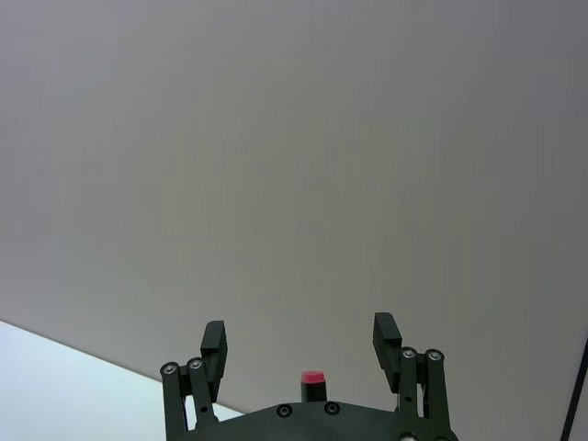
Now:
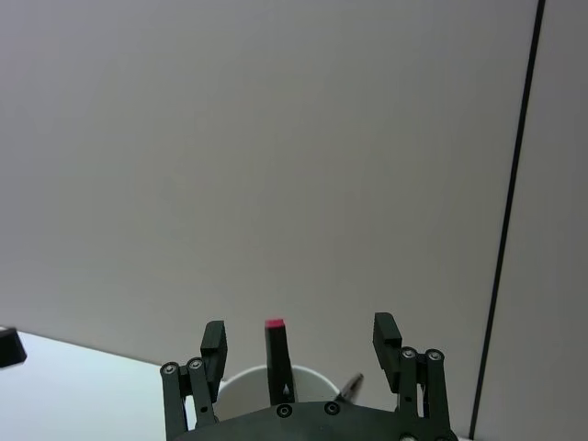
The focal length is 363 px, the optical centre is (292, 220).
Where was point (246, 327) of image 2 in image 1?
[277, 360]
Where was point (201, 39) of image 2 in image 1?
[244, 40]
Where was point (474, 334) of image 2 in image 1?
[555, 403]
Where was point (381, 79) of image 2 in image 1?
[458, 90]
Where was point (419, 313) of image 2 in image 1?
[484, 369]
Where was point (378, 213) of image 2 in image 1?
[442, 249]
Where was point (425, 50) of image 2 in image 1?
[519, 54]
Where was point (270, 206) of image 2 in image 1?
[312, 231]
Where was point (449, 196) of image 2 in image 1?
[536, 234]
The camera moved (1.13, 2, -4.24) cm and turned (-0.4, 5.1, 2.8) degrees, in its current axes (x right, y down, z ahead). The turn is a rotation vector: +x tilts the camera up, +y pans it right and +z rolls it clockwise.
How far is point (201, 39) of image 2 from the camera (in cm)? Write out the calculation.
In image 1: (244, 40)
Lens distortion: small
With the camera's turn undone = (244, 40) rotated by (0.4, -5.1, -2.8) degrees = (201, 37)
Parallax in y = 37 − 39 = -2 px, too small to triangulate
Depth by eye ≈ 30.9 cm
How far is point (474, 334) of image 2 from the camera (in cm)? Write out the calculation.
In image 1: (555, 403)
Lens distortion: small
With the camera's turn undone = (555, 403) rotated by (0.4, -5.1, -2.8) degrees = (516, 378)
Parallax in y = 378 − 334 = 44 px
Pixels from centre = 378 − 220 = 158 px
Depth = (focal length × move down − pixels from centre × move ahead) / parallax = (363 × 2 − 158 × (-4.24)) / 44 = (726 − (-669.92)) / 44 = 1395.92 / 44 = 31.7 cm
